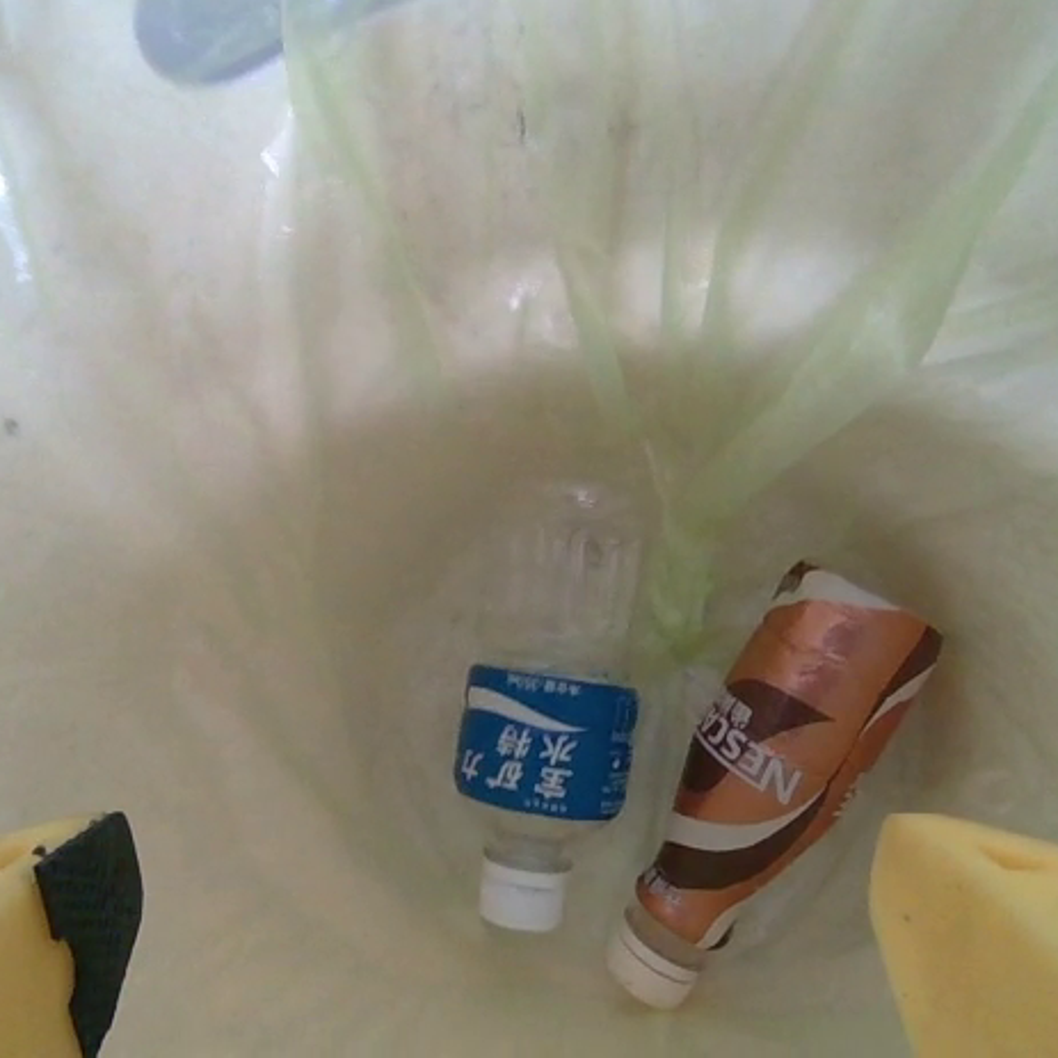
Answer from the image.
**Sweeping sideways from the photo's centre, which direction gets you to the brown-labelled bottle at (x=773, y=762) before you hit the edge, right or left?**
Right

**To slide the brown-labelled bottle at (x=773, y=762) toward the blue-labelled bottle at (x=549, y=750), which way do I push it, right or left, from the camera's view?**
Left

